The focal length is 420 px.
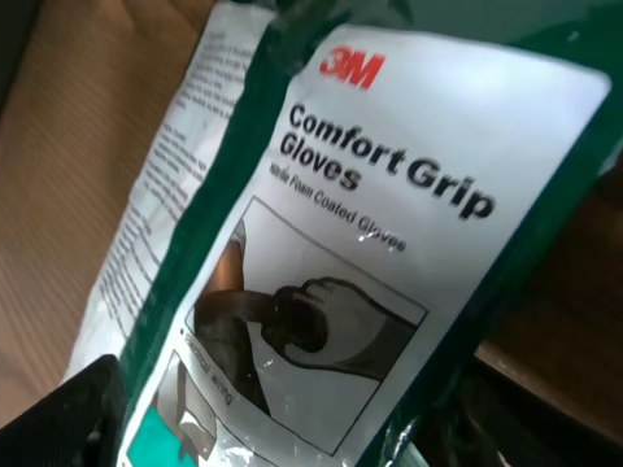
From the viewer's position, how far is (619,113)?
7.1 centimetres

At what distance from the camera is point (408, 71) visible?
8.8 centimetres

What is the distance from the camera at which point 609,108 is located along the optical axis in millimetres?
71

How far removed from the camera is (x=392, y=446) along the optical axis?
3.36 inches

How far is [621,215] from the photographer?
100mm

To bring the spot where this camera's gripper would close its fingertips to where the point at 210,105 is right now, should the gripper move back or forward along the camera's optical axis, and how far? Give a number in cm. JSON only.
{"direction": "forward", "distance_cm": 2.8}

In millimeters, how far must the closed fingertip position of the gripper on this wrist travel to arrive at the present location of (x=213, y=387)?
15

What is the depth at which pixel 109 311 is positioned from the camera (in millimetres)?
143

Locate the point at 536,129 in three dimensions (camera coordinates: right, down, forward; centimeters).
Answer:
(3.8, -1.8, 7.5)

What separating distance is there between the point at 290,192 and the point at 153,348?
0.206 ft

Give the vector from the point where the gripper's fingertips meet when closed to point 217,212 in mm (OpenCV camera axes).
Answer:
(-15, -40, 18)

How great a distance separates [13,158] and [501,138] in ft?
0.842

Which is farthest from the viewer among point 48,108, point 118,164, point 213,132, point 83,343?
point 48,108

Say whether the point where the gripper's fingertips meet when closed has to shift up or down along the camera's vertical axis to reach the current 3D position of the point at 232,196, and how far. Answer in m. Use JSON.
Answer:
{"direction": "up", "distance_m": 0.044}

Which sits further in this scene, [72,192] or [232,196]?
[72,192]

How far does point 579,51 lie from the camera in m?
0.074

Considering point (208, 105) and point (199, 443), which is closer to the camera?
point (199, 443)

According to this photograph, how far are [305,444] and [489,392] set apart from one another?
39 mm

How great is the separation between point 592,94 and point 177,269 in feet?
0.331

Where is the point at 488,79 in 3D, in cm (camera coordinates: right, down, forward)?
(3.2, -2.8, 8.0)

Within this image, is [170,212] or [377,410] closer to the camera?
[377,410]

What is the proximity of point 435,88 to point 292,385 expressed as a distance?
0.220ft

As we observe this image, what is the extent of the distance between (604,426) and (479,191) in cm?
6.6

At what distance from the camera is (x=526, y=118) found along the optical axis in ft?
0.248

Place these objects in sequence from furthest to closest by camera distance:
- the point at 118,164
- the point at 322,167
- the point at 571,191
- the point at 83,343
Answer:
the point at 118,164 > the point at 83,343 > the point at 322,167 > the point at 571,191

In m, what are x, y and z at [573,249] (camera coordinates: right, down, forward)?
(0.060, 0.004, 0.104)

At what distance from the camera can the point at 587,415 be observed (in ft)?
0.335
